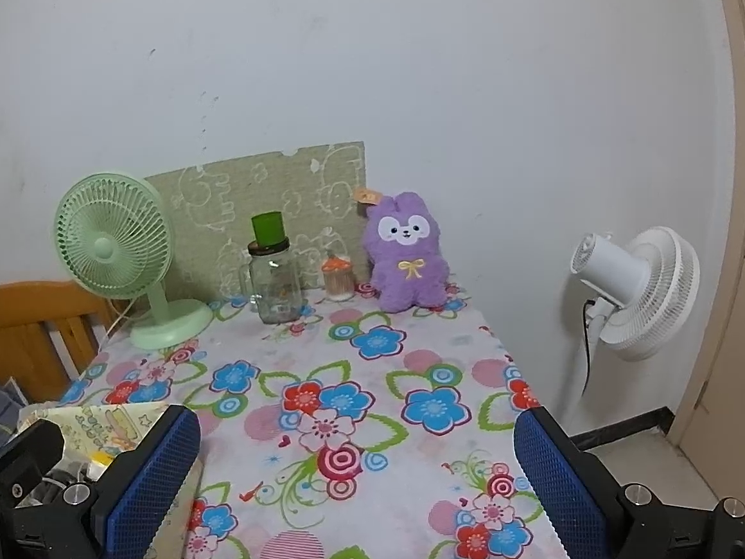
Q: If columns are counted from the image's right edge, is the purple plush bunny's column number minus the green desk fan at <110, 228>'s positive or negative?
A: negative
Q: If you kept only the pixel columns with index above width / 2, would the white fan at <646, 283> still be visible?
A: yes
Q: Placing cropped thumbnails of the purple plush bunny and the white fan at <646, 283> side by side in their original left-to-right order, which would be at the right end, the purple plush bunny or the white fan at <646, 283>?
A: the white fan
